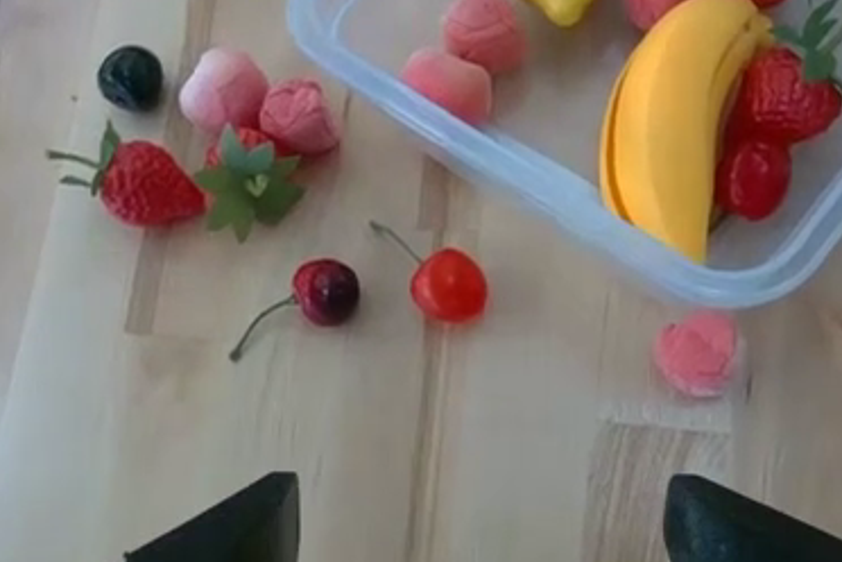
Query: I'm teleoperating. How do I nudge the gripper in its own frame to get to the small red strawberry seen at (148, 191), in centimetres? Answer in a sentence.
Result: The gripper should go 10.9 centimetres left, 2.7 centimetres up and 17.5 centimetres forward.
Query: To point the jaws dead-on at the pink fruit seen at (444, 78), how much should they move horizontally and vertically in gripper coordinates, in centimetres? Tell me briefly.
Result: It's 0.2 centimetres left and 6.5 centimetres up.
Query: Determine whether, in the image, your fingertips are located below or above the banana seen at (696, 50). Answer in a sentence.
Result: The fingertips appear below the banana seen at (696, 50) in the image.
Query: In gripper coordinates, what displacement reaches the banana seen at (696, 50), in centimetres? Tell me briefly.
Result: Shift 7.5 centimetres right, 7.3 centimetres up and 15.1 centimetres forward.
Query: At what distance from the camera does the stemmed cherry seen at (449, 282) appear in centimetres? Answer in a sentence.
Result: The stemmed cherry seen at (449, 282) appears at a camera distance of 24.0 centimetres.
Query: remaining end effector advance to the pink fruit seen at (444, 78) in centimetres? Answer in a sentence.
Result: Only counting the approach direction, the pink fruit seen at (444, 78) is forward of the fingertip plane by 17.1 centimetres.
